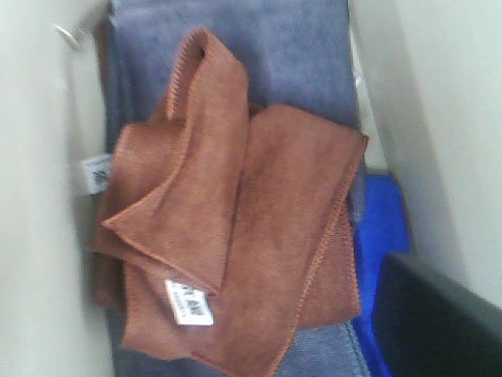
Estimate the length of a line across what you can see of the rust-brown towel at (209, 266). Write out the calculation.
Physical span ≈ 17.9 cm
Edge pixels: (151, 354), (311, 115)
Span in the image = √((311 - 151)² + (354 - 115)²) = 288 px
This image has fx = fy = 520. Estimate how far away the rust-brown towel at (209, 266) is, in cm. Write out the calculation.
Depth = focal length · physical span / span in the image = 520 · 17.9 / 288 = 32.3 cm
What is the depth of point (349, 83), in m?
0.358
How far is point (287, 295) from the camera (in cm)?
31.1
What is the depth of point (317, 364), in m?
0.327
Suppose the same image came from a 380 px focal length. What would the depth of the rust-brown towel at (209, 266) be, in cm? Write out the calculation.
Depth = focal length · physical span / span in the image = 380 · 17.9 / 288 = 23.6 cm
